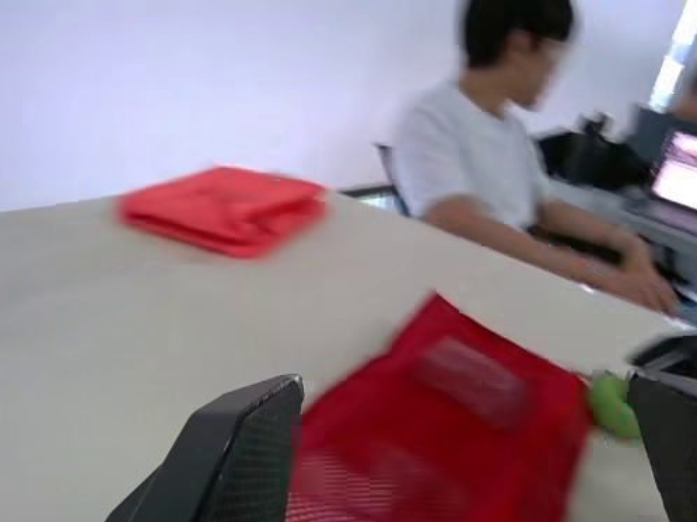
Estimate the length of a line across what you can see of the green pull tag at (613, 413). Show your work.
True size: about 5.5 cm
Edges: (601, 371), (621, 440)
Apparent size = sqrt((621 - 601)^2 + (440 - 371)^2) = 72 px
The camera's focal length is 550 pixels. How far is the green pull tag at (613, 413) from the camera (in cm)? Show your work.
Distance from the camera = focal length * true size / apparent size = 550 * 5.5 / 72 = 42.0 cm
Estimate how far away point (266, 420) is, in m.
0.08
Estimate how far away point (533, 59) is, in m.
1.06
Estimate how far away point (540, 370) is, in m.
0.45
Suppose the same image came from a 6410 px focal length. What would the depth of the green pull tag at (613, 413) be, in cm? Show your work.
Distance from the camera = focal length * true size / apparent size = 6410 * 5.5 / 72 = 489.7 cm
